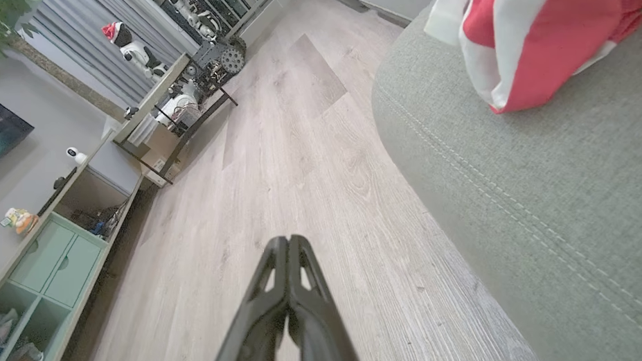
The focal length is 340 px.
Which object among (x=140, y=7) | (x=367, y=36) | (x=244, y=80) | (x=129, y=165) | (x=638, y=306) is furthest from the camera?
(x=140, y=7)

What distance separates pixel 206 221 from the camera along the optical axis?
146.0 cm

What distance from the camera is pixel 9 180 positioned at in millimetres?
1847

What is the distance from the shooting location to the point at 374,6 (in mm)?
1373

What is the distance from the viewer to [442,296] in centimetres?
58.9

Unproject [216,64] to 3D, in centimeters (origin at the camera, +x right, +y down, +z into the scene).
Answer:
(-96.4, -106.2, 311.9)

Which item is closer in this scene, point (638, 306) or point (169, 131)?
point (638, 306)

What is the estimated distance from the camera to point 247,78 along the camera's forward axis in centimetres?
263.0

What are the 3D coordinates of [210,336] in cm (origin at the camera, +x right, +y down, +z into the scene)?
(-31.1, 44.3, 93.4)

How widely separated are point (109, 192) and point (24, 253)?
0.724 m

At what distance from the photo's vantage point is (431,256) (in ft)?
2.129

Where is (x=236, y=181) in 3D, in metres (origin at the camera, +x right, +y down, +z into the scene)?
(-0.377, 0.006, 1.506)

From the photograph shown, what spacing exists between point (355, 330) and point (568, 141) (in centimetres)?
53.1

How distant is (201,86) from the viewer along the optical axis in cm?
328.8

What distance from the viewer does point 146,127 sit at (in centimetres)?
228.5

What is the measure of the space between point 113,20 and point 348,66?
294.1 centimetres

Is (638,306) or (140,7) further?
(140,7)

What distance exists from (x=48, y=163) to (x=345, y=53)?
207.2 cm

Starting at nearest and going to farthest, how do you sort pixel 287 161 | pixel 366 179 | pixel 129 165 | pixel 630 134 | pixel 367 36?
1. pixel 630 134
2. pixel 366 179
3. pixel 287 161
4. pixel 367 36
5. pixel 129 165

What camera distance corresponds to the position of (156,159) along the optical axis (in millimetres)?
2222

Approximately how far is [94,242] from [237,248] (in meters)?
1.057

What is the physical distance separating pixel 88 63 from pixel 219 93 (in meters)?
1.405

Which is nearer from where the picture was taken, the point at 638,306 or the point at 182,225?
the point at 638,306
